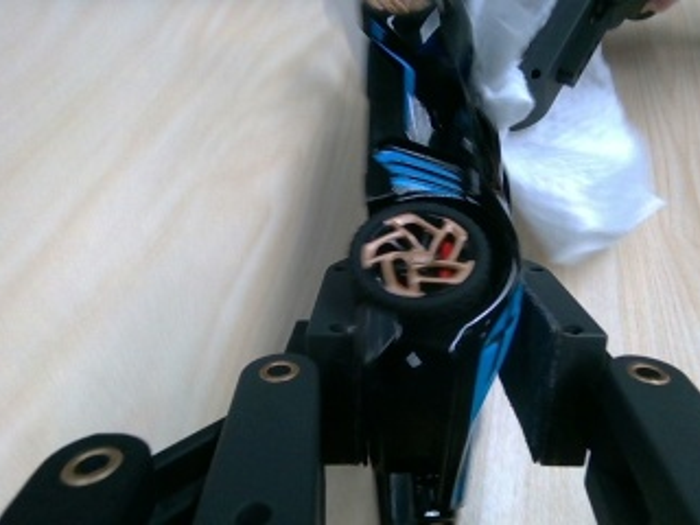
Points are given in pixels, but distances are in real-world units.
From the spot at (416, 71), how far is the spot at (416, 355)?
Best guess: 6.6 cm.

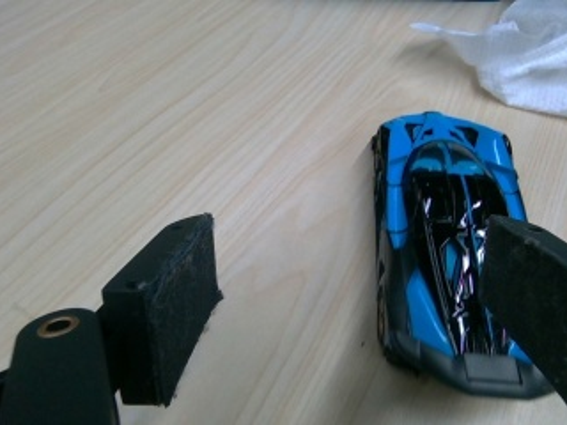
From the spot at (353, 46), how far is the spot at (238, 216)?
Best guess: 16.6 cm.

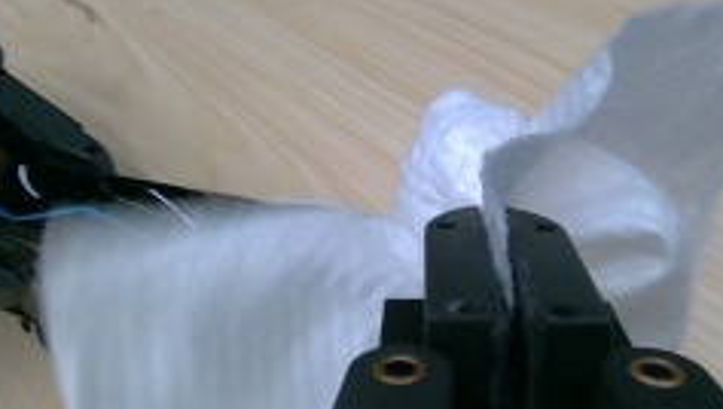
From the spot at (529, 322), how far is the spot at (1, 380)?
Best guess: 17.7 cm.

